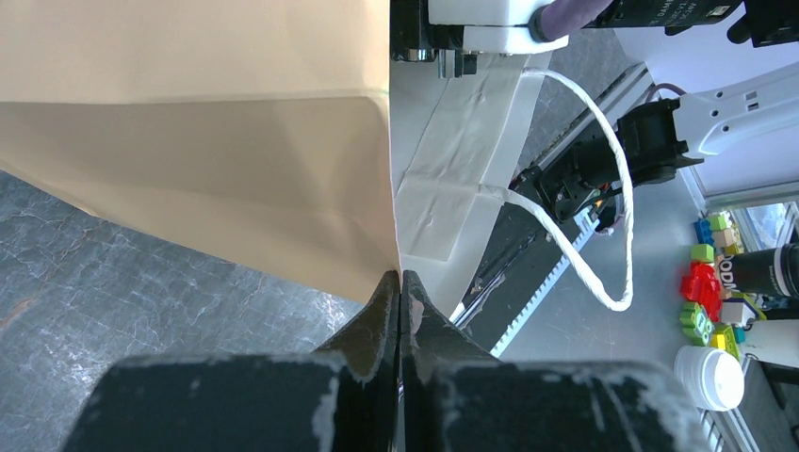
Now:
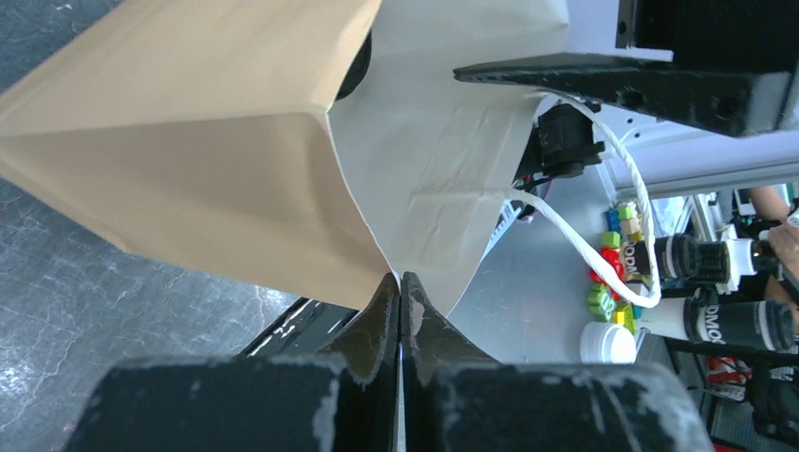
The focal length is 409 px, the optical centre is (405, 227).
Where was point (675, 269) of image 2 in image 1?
[787, 286]
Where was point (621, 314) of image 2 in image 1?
[721, 338]
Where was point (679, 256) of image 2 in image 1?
[792, 271]
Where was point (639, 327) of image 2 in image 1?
[743, 352]
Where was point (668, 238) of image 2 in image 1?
[775, 251]
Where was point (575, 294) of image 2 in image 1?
[665, 314]
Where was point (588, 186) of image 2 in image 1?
[673, 195]
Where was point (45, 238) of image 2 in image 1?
[134, 255]
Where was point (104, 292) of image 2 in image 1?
[184, 308]
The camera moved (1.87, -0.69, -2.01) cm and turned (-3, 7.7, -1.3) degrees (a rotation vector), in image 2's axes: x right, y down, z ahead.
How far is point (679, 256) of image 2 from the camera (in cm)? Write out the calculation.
Same point in image 1: (792, 271)
Lens distortion: small
Without the rotation = (792, 271) rotated by (3, -7.7, 1.3) degrees = (697, 253)
Parallax in x = 697 − 679 = 18 px
Pixels from centre = 697 − 405 = 292 px
Depth = (focal length × move right − pixels from centre × move ahead) ÷ parallax = (409 × 1.87 − 292 × (-2.01)) ÷ 18 = (764.83 − (-586.92)) ÷ 18 = 1351.75 ÷ 18 = 75.1 cm
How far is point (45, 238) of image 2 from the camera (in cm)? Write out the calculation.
Same point in image 1: (134, 255)
Lens distortion: small
Without the rotation = (134, 255) rotated by (3, -7.7, 1.3) degrees = (47, 228)
Parallax in y = 228 − 238 = -10 px
Pixels from centre = 228 − 227 = 1 px
Depth = (focal length × move down − pixels from centre × move ahead) ÷ parallax = (409 × (-0.69) − 1 × (-2.01)) ÷ (-10) = (-282.21 − (-2.01)) ÷ (-10) = -280.2 ÷ (-10) = 28.0 cm
